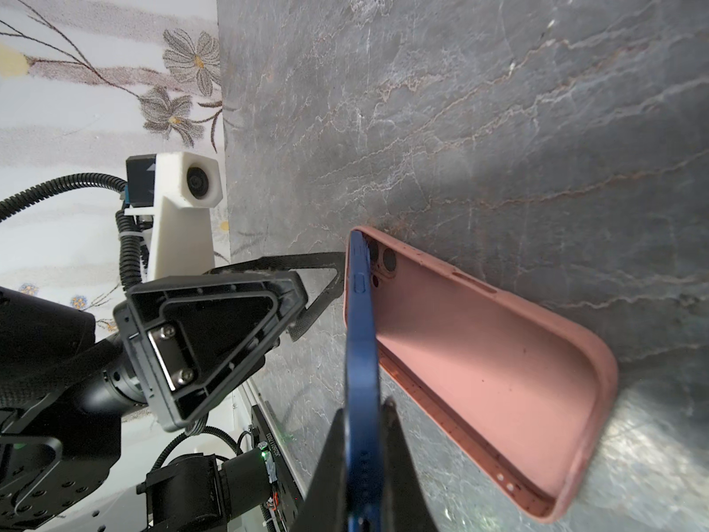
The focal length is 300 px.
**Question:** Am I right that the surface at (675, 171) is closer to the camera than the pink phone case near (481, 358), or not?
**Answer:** Yes

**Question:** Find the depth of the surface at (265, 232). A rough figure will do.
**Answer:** Somewhere near 40 cm.

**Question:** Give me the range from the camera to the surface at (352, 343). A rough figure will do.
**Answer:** 7 cm.

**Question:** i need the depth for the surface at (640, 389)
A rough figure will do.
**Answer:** The surface at (640, 389) sits about 9 cm away.

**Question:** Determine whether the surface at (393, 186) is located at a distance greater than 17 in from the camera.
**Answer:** No

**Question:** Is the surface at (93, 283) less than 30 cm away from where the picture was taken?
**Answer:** No

